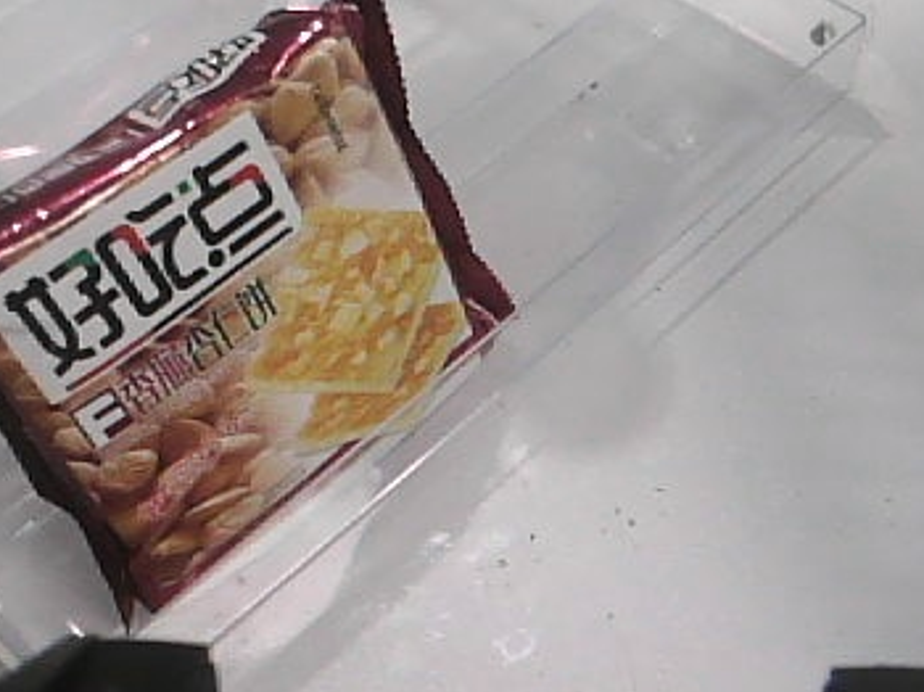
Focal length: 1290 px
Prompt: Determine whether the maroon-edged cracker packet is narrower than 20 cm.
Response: yes

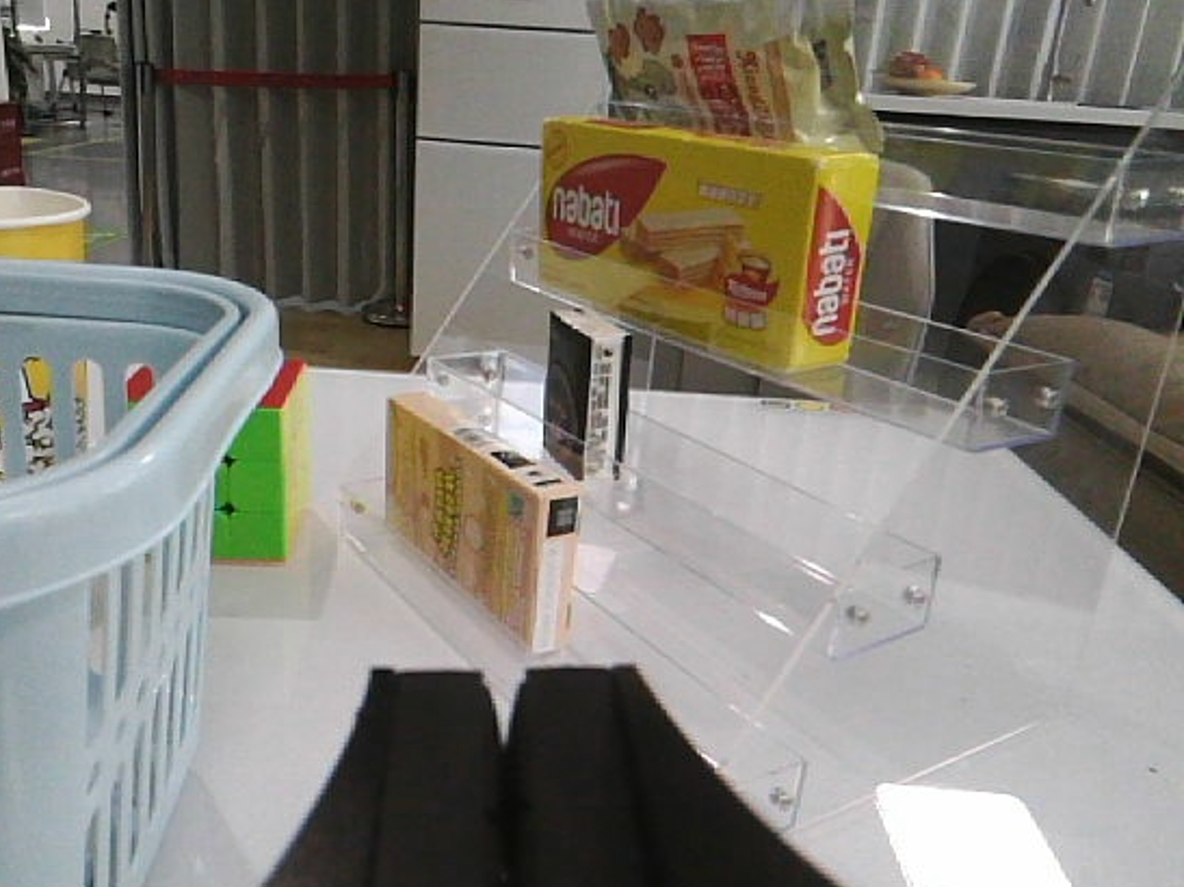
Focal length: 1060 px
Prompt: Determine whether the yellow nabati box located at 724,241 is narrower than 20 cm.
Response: yes

